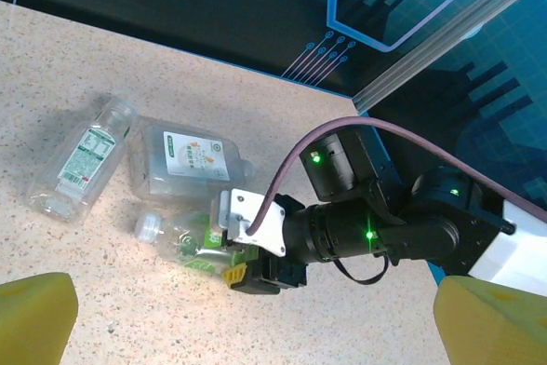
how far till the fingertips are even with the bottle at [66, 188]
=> 21.2 centimeters
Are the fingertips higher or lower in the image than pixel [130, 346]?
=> higher
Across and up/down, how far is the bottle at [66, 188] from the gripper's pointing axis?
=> left by 17.3 centimeters; down by 10.0 centimeters
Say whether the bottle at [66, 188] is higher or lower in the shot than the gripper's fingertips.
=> higher
